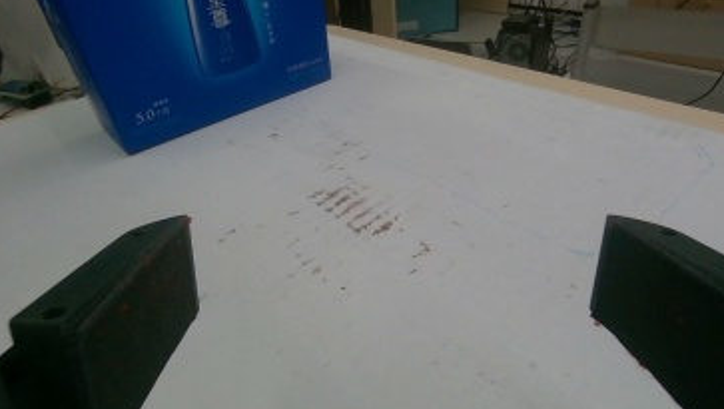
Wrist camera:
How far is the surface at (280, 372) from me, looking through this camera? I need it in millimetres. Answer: That's 236mm.
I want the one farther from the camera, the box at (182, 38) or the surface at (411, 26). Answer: Looks like the surface at (411, 26).
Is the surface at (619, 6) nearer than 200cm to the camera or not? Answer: Yes
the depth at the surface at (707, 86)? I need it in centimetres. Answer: 178.5cm.
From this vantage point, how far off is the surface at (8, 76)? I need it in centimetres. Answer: That's 220.7cm.
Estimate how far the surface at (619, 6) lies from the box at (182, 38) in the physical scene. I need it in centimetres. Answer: Around 159.4cm.
